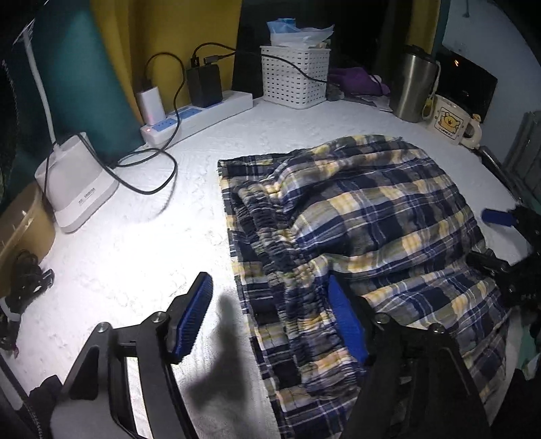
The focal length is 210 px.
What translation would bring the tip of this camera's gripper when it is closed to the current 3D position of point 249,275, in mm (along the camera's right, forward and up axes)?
(-13, 3, 1)

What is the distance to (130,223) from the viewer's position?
0.171 m

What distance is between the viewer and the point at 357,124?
0.295m

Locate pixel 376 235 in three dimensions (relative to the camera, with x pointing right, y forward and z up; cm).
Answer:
(6.8, 11.8, -0.7)

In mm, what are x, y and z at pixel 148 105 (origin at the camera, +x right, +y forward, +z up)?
(-176, 229, 175)

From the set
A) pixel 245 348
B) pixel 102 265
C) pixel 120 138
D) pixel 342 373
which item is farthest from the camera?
pixel 120 138

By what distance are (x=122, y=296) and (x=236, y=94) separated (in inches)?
13.60

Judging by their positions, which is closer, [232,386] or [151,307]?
[232,386]

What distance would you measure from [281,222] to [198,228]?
0.264 feet

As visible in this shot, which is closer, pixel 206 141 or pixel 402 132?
pixel 206 141

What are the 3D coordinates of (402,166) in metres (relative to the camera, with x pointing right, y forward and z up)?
(0.126, 0.161, 0.055)

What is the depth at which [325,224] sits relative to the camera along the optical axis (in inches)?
4.59

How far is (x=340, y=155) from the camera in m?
0.139

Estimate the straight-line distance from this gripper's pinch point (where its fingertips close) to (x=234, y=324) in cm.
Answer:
3.9

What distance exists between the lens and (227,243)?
0.162 meters

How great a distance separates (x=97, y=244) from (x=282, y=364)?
0.647 feet

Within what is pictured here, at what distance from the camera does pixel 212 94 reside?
0.269m

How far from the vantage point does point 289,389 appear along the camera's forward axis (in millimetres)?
89

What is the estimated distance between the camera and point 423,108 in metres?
0.290

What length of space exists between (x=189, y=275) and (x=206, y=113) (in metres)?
0.246

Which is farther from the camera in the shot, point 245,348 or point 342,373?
point 245,348

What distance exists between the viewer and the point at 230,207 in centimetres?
16.5

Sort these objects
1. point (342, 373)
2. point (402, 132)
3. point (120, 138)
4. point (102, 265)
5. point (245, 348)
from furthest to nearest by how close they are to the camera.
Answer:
1. point (402, 132)
2. point (120, 138)
3. point (102, 265)
4. point (245, 348)
5. point (342, 373)

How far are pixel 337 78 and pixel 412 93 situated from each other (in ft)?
0.581

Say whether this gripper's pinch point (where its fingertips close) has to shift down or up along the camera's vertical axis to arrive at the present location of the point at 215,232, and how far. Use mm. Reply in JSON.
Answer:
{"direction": "up", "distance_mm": 28}

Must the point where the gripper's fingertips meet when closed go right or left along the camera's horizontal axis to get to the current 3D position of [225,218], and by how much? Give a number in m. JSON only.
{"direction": "left", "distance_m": 0.038}

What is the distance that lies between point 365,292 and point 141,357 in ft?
0.398
